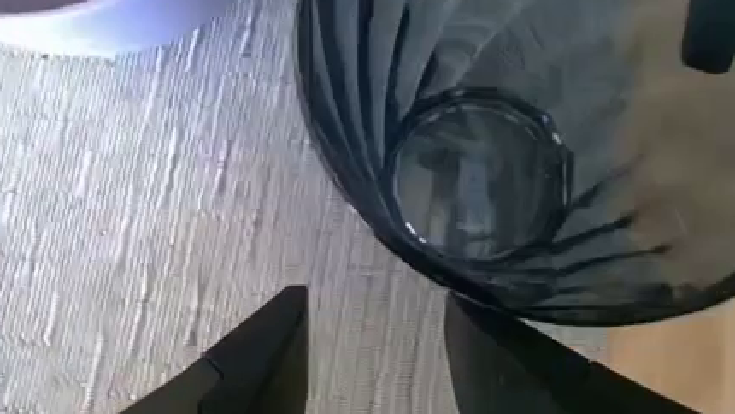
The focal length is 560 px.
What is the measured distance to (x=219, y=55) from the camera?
0.21m

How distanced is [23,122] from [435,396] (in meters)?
0.18

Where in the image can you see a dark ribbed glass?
(558, 130)

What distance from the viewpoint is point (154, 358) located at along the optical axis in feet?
0.61

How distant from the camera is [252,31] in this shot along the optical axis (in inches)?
8.15

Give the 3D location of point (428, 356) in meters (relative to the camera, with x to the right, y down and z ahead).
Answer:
(0.020, 0.051, 0.187)

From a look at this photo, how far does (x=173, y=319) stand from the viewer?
19.0 cm

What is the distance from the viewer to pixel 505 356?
0.260 feet

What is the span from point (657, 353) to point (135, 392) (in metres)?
0.18

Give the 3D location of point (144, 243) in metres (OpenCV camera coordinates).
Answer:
(-0.081, 0.013, 0.196)

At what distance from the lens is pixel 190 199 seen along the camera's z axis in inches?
7.80

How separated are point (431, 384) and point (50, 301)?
0.14 m

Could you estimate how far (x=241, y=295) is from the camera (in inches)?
7.52

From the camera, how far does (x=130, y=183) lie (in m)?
0.20

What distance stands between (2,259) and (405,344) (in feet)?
0.49
